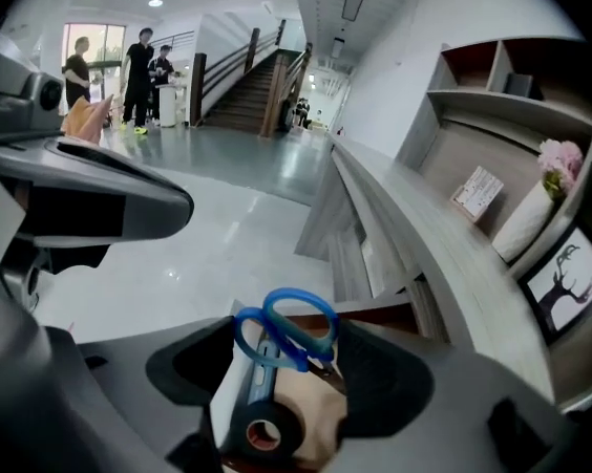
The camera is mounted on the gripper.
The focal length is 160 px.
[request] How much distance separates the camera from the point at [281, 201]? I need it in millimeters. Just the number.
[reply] 974
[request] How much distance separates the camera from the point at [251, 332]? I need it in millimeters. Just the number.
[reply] 186
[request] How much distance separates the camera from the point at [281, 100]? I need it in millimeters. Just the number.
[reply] 2262
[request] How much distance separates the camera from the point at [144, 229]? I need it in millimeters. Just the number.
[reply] 56
